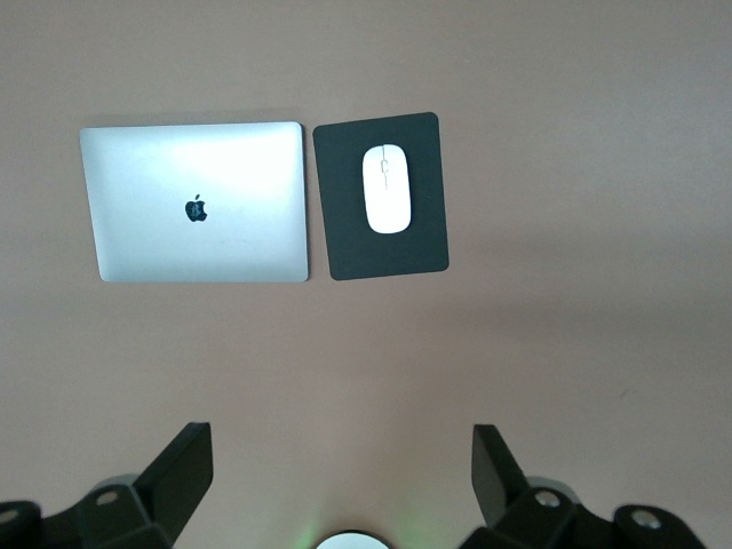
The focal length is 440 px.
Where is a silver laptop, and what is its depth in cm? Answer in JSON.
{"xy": [195, 203], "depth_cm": 60.1}
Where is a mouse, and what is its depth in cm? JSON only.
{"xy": [387, 197], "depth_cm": 57.8}
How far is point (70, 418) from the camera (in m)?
0.692
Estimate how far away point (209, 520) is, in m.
0.718
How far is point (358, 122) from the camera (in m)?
0.575
